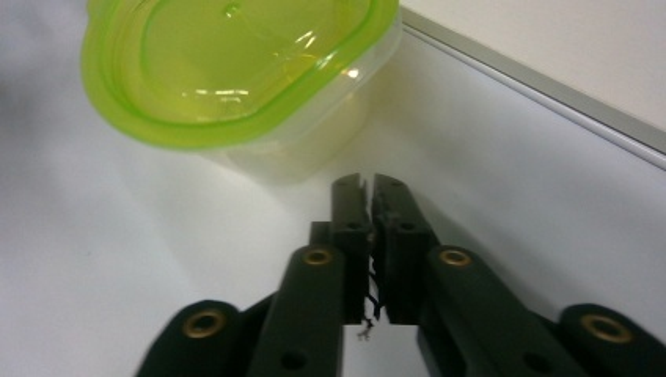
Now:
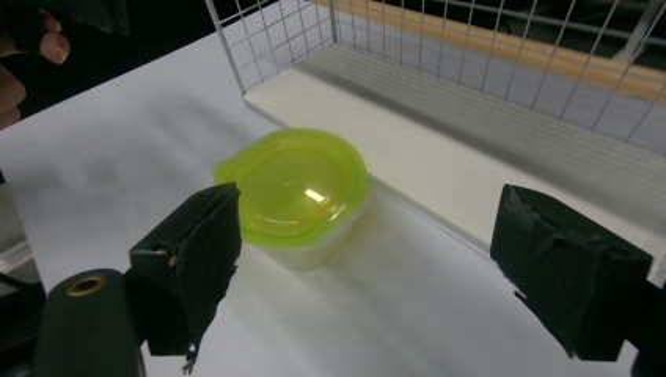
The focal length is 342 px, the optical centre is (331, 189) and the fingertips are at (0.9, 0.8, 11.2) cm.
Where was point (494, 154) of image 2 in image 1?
out of view
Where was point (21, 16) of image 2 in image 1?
out of view
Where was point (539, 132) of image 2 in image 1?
out of view
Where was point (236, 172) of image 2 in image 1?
[134, 10]
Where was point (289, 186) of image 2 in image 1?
[232, 18]
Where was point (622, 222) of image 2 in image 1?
out of view
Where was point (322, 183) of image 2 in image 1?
[300, 3]
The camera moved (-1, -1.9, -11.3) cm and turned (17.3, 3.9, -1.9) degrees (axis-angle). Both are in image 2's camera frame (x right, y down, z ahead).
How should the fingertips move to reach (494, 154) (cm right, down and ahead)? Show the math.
Same point in image 1: out of view, so can't triangulate
Depth ≈ 28.6 cm
Right of the camera = (x − centre x) × depth / focal length = (494 − 331) × 28.6 / 342 = 13.6 cm
Down from the camera = (y − centre y) × depth / focal length = (154 − 189) × 28.6 / 342 = -2.9 cm
Offset = (right, down, depth) − fingertips = (13.6, -2.9, 28.6) − (0.9, 0.8, 11.2) = (12.7, -3.7, 17.4) cm
Between the fingers? no
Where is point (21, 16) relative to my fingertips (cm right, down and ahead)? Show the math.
Same point in image 1: out of view, so can't triangulate
Depth ≈ 21.6 cm
Right of the camera = (x − centre x) × depth / focal length = (21 − 331) × 21.6 / 342 = -19.6 cm
Down from the camera = (y − centre y) × depth / focal length = (16 − 189) × 21.6 / 342 = -10.9 cm
Offset = (right, down, depth) − fingertips = (-19.6, -10.9, 21.6) − (0.9, 0.8, 11.2) = (-20.5, -11.7, 10.4) cm
Between the fingers? no
